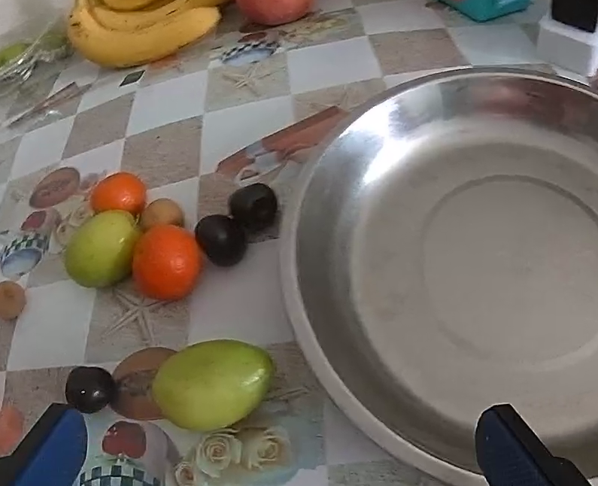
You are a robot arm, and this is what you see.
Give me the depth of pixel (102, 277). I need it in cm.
23.9 centimetres
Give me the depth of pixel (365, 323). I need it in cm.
20.9 centimetres
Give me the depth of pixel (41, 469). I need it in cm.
7.6 centimetres
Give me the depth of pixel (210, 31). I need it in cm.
41.1 centimetres
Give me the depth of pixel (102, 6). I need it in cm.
41.2 centimetres
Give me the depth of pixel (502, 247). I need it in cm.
21.8 centimetres
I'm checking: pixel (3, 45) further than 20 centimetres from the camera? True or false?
true
